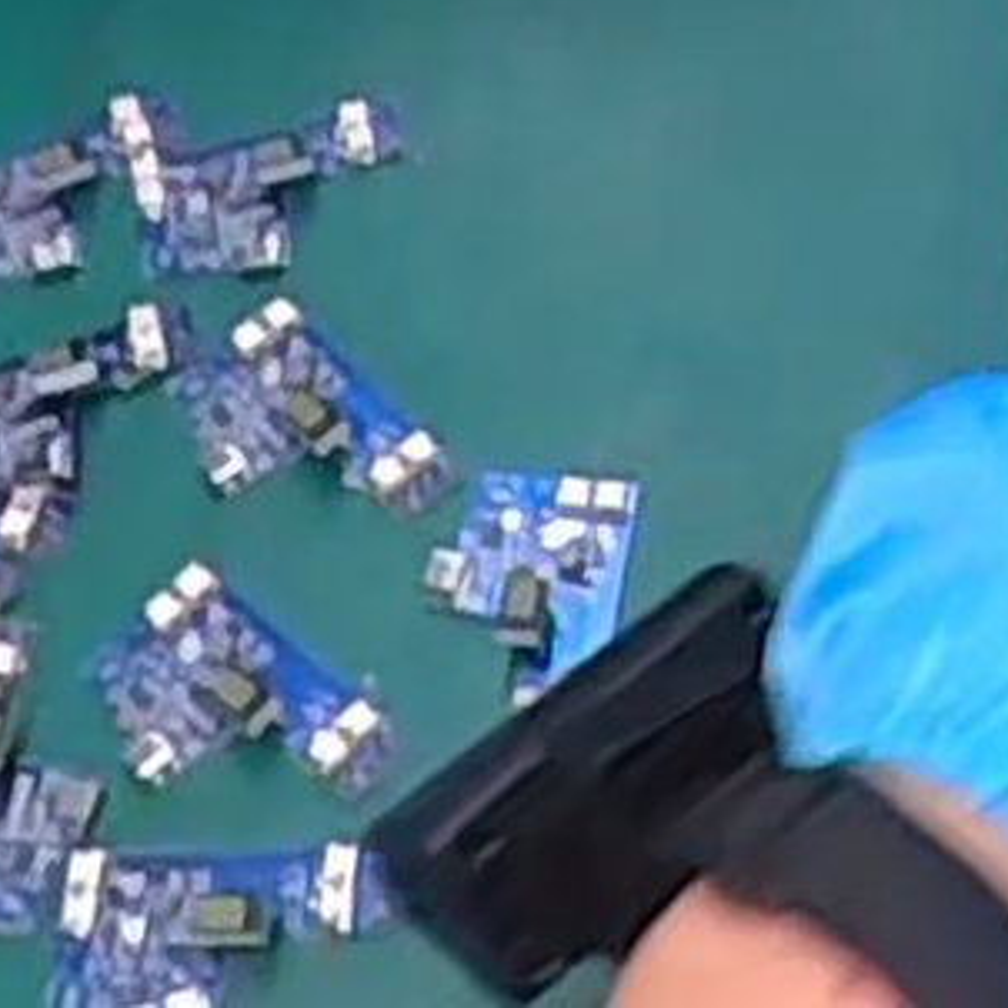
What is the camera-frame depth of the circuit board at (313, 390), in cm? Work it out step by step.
Opposite edges: (196, 452), (448, 454)
Actual span across the view ≈ 5.0 cm
Apparent span = √((448 - 196)² + (454 - 452)²) = 252 px
Focal length ≈ 2460 px
Distance from the camera = focal length × actual span / apparent span = 2460 × 5.0 / 252 = 48.8 cm
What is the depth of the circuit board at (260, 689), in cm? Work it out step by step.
Opposite edges: (140, 607), (368, 786)
Actual span across the view ≈ 5.4 cm
Apparent span = √((368 - 140)² + (786 - 607)²) = 290 px
Distance from the camera = focal length × actual span / apparent span = 2460 × 5.4 / 290 = 45.8 cm
